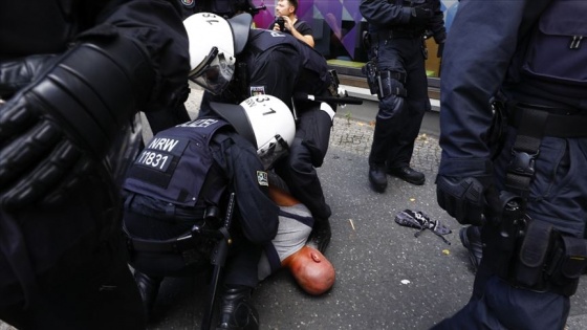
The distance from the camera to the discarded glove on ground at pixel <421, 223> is 2.6 m.
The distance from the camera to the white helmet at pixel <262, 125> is 2.1 m.
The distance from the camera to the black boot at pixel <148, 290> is 2.0 m.
